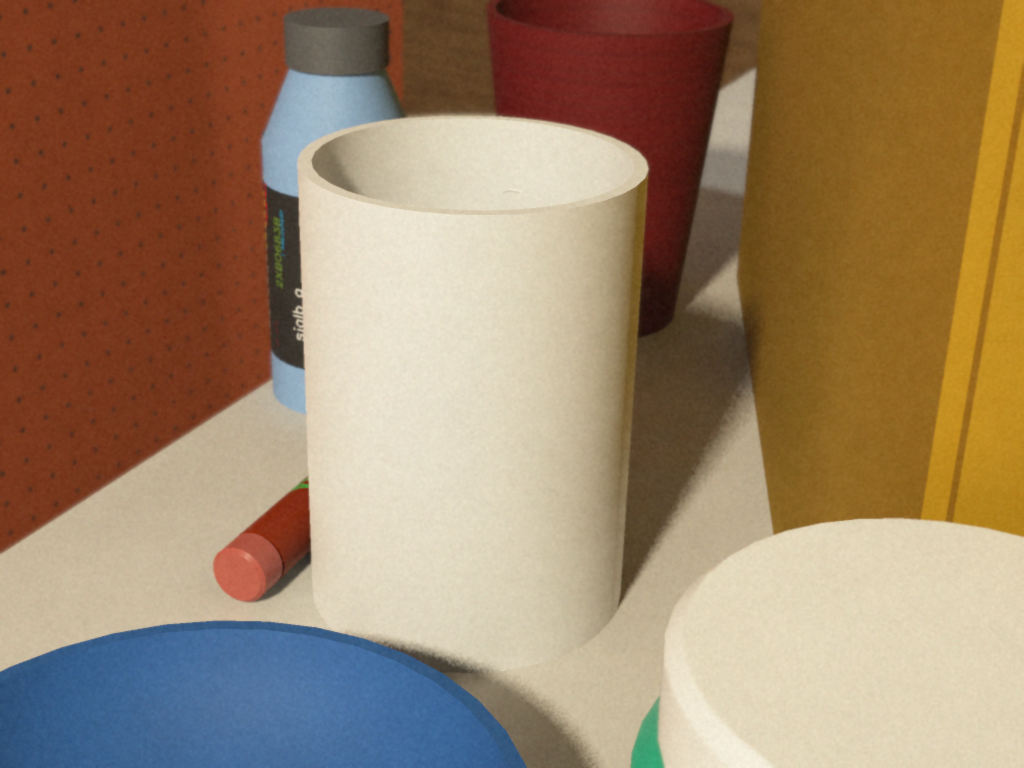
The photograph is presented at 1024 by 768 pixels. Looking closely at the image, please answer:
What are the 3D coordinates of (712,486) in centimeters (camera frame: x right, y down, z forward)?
(5.6, 2.9, 42.1)

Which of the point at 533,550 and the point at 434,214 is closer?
the point at 434,214

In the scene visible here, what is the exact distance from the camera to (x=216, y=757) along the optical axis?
29.5 centimetres

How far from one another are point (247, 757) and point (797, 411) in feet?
0.505

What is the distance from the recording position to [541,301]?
304 millimetres

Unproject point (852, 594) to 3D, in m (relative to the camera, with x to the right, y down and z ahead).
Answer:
(0.042, 0.026, 0.182)

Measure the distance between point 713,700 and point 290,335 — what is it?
303mm

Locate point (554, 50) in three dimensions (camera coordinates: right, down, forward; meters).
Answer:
(0.013, -0.104, 0.466)

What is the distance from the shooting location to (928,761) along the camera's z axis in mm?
154

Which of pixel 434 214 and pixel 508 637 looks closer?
pixel 434 214

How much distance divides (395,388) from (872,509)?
4.16 inches

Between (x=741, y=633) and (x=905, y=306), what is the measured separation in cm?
8.1

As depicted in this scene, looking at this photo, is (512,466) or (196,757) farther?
(512,466)

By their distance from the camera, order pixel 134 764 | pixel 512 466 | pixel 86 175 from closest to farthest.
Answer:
1. pixel 134 764
2. pixel 512 466
3. pixel 86 175

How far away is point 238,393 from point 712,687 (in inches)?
30.77

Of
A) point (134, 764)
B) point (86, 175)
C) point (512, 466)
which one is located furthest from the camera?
point (86, 175)

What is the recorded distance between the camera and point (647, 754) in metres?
0.182

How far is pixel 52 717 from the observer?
288 mm

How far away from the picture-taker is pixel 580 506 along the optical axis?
33.1 centimetres

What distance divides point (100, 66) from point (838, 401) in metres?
0.550

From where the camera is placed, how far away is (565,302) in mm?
307

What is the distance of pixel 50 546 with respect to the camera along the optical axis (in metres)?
0.383

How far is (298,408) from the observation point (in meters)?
0.457
